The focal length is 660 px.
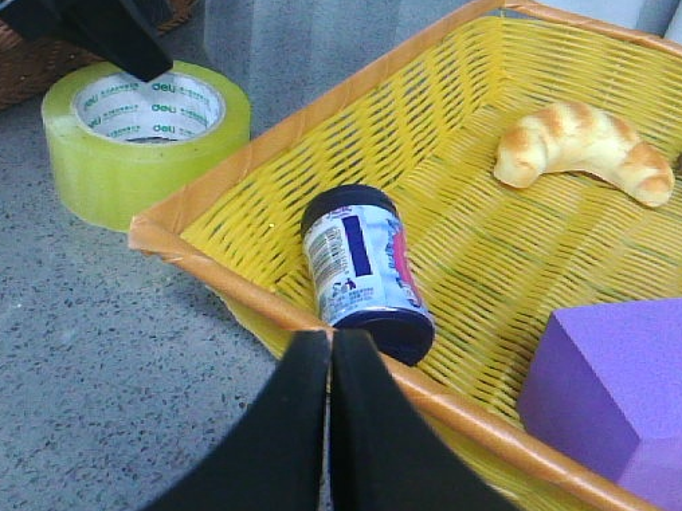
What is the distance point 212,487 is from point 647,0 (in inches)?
26.55

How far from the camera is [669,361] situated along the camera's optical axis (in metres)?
0.24

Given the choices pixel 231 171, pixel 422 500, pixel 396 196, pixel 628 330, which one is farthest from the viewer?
pixel 396 196

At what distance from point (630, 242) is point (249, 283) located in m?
0.26

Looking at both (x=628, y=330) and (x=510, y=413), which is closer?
(x=628, y=330)

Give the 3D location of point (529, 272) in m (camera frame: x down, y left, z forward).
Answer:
(0.009, -0.103, 0.365)

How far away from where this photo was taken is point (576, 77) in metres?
0.49

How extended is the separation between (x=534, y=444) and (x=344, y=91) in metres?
0.21

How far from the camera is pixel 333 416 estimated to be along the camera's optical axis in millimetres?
99

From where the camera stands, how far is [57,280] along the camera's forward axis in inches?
12.73

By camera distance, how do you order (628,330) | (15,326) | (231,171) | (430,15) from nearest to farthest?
(628,330) → (231,171) → (15,326) → (430,15)

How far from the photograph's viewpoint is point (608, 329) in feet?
0.84

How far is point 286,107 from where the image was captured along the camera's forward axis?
0.47 m

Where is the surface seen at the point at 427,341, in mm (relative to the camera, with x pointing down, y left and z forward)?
(35, -35, 270)

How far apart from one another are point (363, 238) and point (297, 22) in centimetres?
35.6

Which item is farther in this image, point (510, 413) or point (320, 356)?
point (510, 413)

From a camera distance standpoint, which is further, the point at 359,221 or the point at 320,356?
the point at 359,221

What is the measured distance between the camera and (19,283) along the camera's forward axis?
31.9cm

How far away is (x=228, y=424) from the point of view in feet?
0.93

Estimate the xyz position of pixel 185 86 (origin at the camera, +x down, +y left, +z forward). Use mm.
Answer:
(-102, 94, 393)

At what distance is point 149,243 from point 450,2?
19.92 inches

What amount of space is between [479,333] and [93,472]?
18.3cm

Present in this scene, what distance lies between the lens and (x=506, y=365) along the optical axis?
0.32 m
